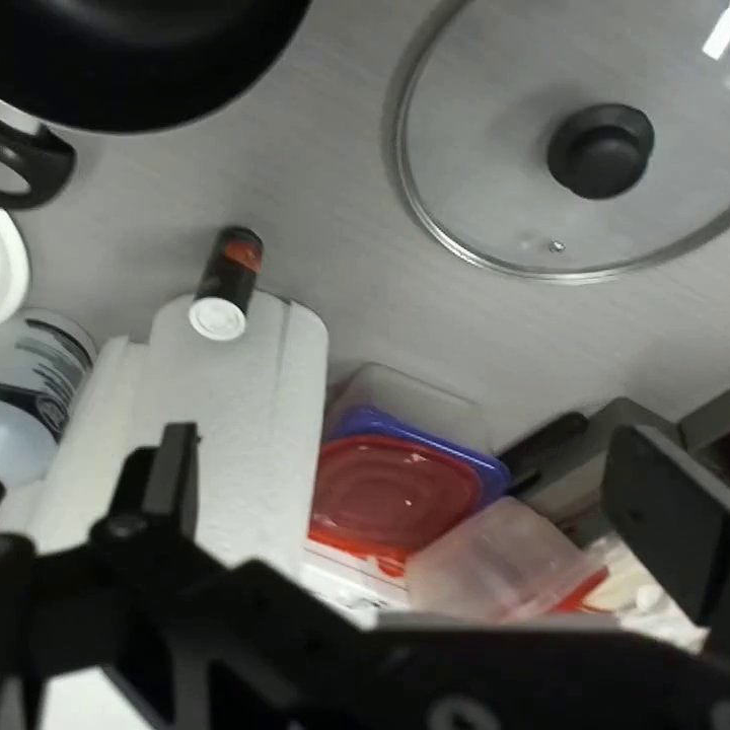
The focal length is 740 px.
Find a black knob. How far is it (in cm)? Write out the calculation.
Location: (602, 143)
Edge pixels: (582, 197), (616, 104)
Size in pixels = sqrt((616 - 582)^2 + (197 - 104)^2) = 99 px
Real size: about 5.8 cm
Distance from the camera = focal length * real size / size in pixels = 740 * 5.8 / 99 = 43.4 cm
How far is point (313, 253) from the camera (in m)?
0.60
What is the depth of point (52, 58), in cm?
45.0
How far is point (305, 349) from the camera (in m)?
0.60
